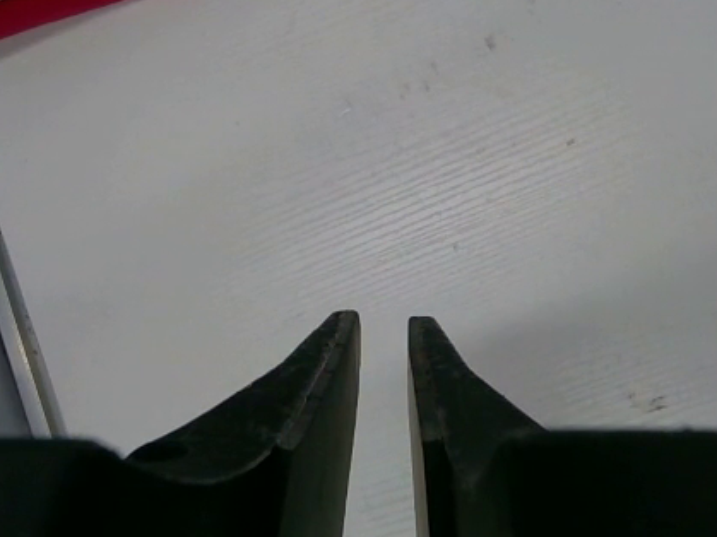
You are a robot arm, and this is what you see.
Operator: Could you estimate how far the point at 274,7 is from the camera in cm?
Robot: Approximately 34.1 cm
Operator: Looking at this photo, what's the depth of the point at 125,269 in cm?
Robot: Approximately 35.7 cm
Operator: I want to know how far the point at 459,223 is from the camera. [cm]
Robot: Approximately 32.3 cm
Operator: Depth order question: does the point at 180,129 come after the point at 707,117 going away from the camera?
Robot: Yes
